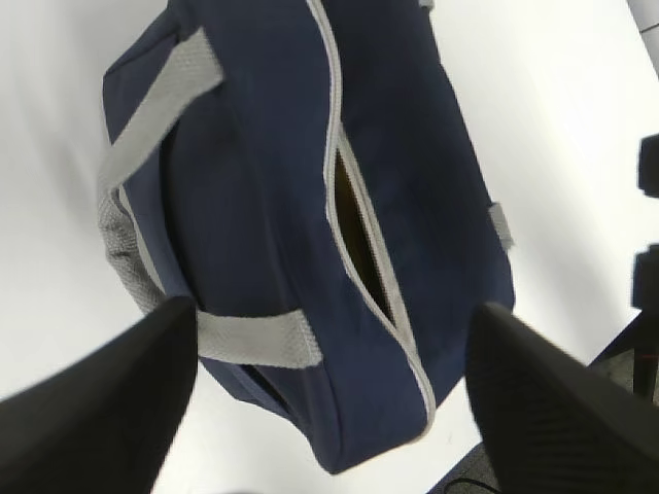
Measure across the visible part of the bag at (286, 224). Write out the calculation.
Actual span ≈ 17.2 cm
Endpoints: (124, 284), (473, 156)
Span in pixels = √((473 − 124)² + (284 − 156)²) = 372 px
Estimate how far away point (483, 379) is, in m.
0.115
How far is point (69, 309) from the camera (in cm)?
33.2
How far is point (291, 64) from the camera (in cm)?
16.7
